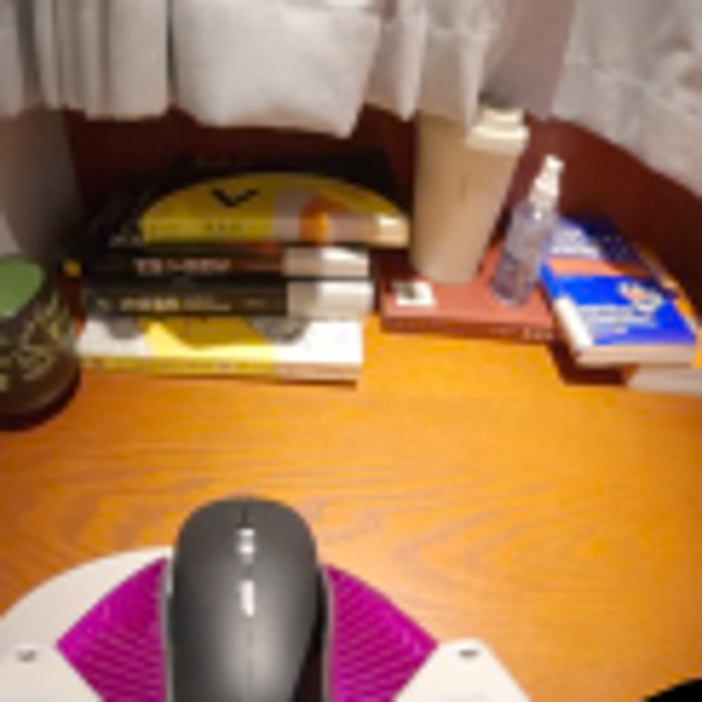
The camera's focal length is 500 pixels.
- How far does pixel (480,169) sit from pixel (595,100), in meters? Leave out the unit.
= 0.193
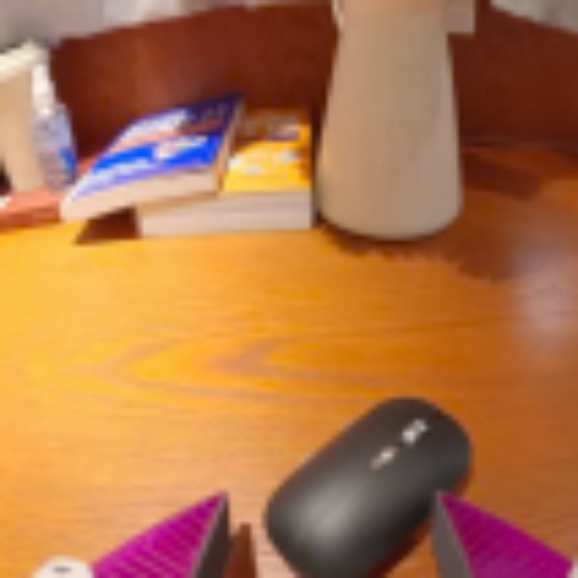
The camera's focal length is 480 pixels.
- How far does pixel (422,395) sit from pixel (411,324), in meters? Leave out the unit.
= 0.059
